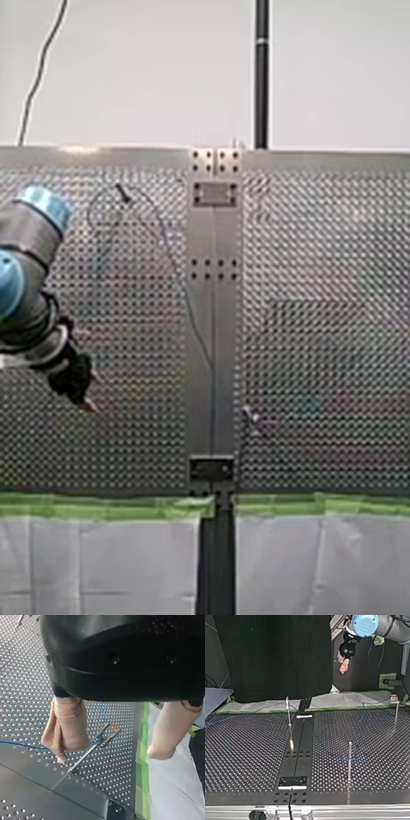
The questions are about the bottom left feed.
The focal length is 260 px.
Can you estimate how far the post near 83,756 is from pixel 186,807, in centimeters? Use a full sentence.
A straight line from pixel 186,807 to the post near 83,756 would be 42.3 cm long.
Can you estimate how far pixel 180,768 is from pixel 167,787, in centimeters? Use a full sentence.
A straight line from pixel 167,787 to pixel 180,768 would be 16.7 cm long.
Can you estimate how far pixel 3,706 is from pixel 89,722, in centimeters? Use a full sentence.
A straight line from pixel 89,722 to pixel 3,706 would be 25.4 cm long.
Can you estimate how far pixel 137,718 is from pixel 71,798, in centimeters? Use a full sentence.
A straight line from pixel 71,798 to pixel 137,718 would be 50.4 cm long.
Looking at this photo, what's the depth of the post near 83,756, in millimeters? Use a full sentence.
The z-distance from the camera to the post near 83,756 is 582 mm.
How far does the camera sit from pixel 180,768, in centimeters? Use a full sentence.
Pixel 180,768 appears at a camera distance of 95.3 cm.
